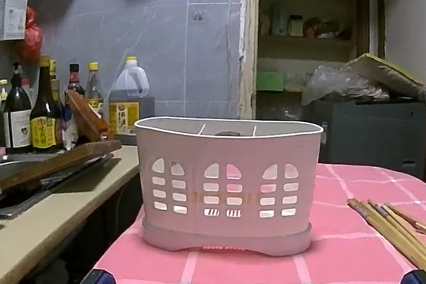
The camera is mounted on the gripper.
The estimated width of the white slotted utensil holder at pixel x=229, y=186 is 18 centimeters.
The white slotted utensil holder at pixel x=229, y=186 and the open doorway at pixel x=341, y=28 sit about 219 centimeters from each other.
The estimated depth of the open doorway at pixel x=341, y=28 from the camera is 213 centimeters.
